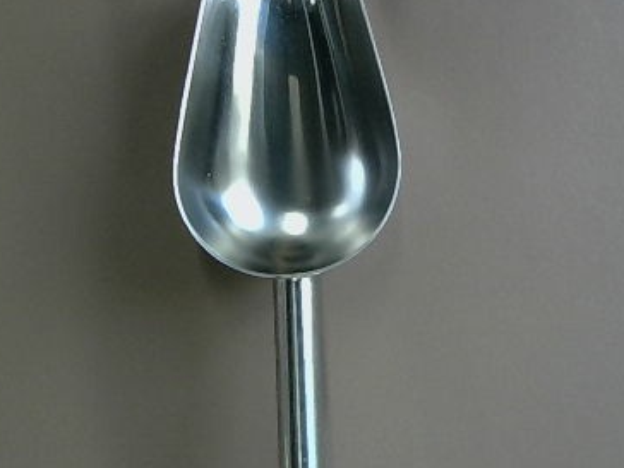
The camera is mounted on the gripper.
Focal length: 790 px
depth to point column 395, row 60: 37.0 cm
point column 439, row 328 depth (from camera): 37.6 cm
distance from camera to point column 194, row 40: 35.0 cm
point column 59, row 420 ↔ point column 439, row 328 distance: 18.5 cm
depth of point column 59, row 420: 39.5 cm
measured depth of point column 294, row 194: 35.3 cm
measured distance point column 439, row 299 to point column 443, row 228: 3.3 cm
